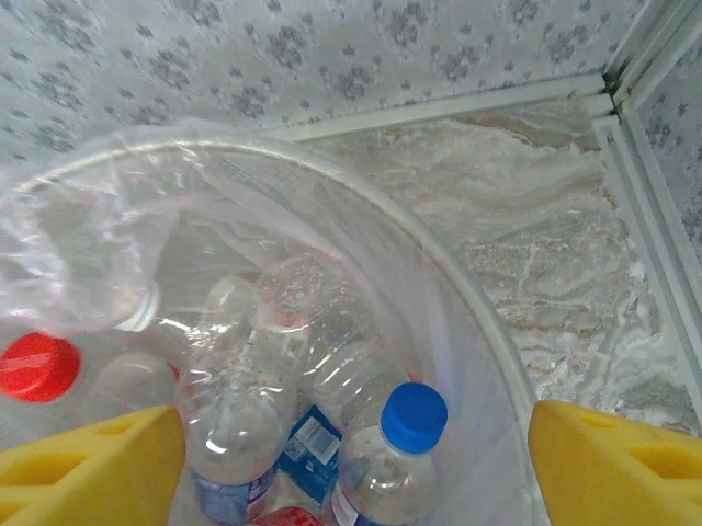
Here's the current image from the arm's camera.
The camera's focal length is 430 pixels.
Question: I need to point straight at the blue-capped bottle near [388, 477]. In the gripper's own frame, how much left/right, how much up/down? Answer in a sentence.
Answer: In the gripper's frame, pointing the fingers straight at the blue-capped bottle near [388, 477] calls for a shift of 1.7 cm to the right and 11.3 cm down.

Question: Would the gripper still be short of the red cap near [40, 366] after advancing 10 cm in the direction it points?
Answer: no

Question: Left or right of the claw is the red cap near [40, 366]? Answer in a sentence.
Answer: To grasp the red cap near [40, 366], the jaws have to slide left.

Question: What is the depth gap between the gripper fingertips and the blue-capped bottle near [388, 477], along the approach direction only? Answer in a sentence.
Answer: The forward offset of the blue-capped bottle near [388, 477] from the gripper's fingertips along the approach axis is 7.6 cm.

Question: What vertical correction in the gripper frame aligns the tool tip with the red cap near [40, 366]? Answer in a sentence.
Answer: The up/down offset of the red cap near [40, 366] from the tool axis, in the gripper's own frame, is 4.8 cm down.

